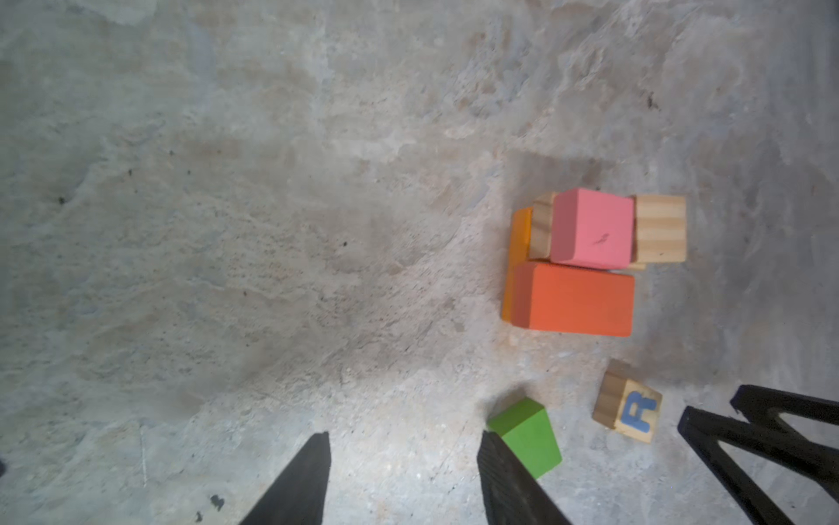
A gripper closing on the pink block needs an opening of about 3.4 centimetres.
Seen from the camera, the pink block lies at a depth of 12.7 centimetres.
